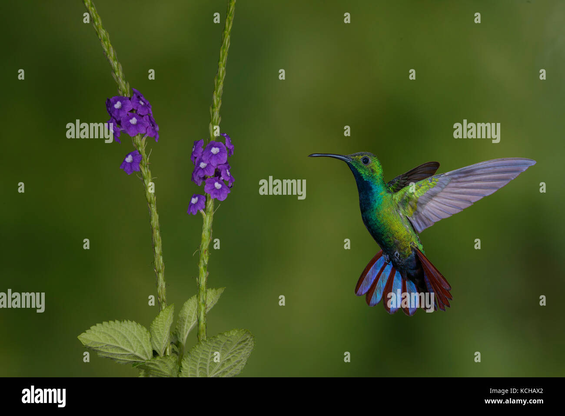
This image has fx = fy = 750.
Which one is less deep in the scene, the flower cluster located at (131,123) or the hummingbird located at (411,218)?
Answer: The flower cluster
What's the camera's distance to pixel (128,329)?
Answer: 41.2 centimeters
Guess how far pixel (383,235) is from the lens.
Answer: 48.2 centimeters
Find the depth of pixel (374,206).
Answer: 47.9 centimeters
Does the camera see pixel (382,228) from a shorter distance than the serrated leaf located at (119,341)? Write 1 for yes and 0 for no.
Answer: 0
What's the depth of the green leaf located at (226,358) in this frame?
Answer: 40.8 centimeters
